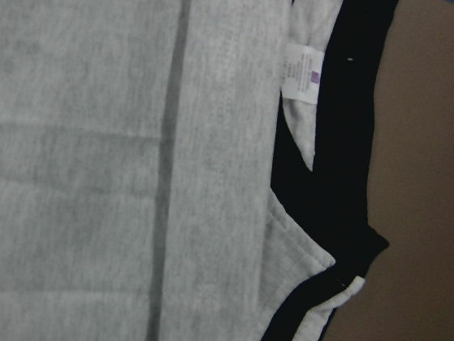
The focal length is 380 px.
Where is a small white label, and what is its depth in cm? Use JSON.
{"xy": [303, 63], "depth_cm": 17.0}
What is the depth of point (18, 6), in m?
0.147
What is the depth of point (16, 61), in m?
0.147
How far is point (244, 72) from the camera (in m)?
0.155
